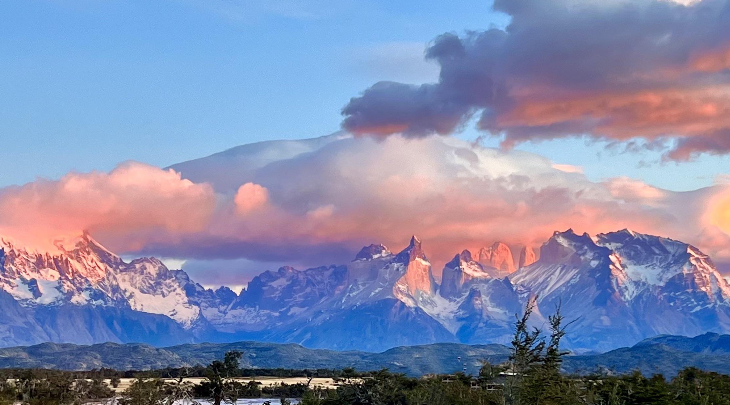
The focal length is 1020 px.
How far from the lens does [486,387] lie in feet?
102

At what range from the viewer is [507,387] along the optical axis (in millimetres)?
29831

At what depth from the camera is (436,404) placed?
6049 centimetres

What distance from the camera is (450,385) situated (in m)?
35.6

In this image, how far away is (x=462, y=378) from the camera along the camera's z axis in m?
34.0
